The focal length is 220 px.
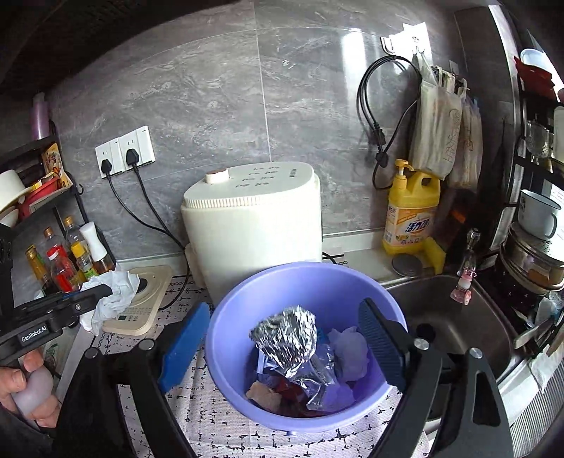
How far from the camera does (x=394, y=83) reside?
0.346 meters

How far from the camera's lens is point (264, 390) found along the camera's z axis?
0.673 feet

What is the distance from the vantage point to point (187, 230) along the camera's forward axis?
28.9 centimetres

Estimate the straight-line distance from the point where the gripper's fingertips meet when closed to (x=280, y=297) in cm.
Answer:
15.0

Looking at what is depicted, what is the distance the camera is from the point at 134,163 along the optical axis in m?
0.383

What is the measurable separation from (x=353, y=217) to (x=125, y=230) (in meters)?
0.613

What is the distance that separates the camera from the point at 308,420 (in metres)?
0.115

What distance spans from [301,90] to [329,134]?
11.5cm

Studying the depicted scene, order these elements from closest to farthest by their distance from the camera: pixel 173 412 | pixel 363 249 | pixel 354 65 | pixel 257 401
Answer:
pixel 257 401 < pixel 173 412 < pixel 354 65 < pixel 363 249

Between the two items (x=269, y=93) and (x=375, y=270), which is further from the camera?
(x=375, y=270)

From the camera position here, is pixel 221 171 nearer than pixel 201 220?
No

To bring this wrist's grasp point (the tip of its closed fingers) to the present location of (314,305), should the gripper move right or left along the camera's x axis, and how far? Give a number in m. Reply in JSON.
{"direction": "right", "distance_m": 0.044}

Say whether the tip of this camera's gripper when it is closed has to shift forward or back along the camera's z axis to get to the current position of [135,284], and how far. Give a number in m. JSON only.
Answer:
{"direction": "forward", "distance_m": 0.037}

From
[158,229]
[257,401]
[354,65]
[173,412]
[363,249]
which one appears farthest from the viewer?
[363,249]

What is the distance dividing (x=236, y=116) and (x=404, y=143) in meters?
0.389

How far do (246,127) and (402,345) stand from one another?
445 mm

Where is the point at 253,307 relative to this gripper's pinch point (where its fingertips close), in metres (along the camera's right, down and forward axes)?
(-0.036, 0.045, 0.128)

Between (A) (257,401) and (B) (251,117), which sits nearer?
(A) (257,401)

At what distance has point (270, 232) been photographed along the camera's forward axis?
25.7cm

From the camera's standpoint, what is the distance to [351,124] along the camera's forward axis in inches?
15.92

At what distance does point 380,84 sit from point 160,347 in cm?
55.3

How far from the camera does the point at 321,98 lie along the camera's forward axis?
37.3 cm

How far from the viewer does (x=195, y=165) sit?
425 mm

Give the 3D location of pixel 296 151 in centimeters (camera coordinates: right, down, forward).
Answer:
(3.2, -19.2, 43.2)

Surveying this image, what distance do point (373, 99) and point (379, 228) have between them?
1.095 feet

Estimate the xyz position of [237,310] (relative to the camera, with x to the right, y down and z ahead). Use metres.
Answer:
(-0.051, 0.079, 0.236)

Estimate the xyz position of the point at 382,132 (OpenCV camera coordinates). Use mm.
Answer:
(224, -241, 400)
